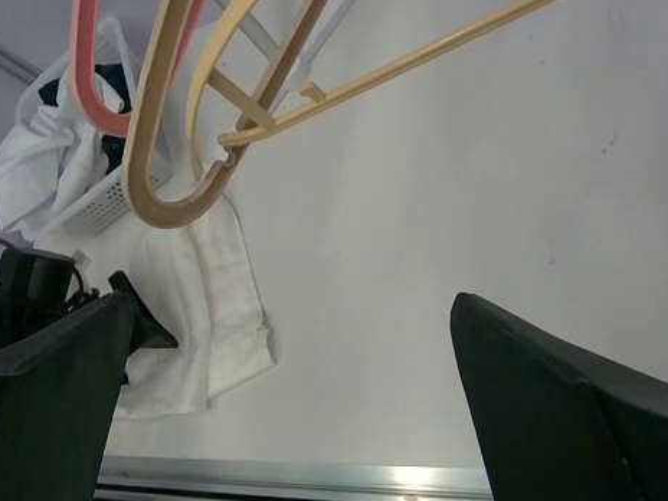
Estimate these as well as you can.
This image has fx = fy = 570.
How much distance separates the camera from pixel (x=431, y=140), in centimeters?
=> Looks like 66 centimeters.
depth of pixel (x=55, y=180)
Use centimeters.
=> Pixel (x=55, y=180) sits about 85 centimeters away.
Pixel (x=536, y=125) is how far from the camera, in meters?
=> Maybe 0.61 meters.
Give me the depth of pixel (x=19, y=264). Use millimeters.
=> 543 millimeters, roughly.
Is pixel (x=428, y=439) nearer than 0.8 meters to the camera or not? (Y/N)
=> Y
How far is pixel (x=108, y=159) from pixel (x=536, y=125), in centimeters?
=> Around 60 centimeters, point to point.
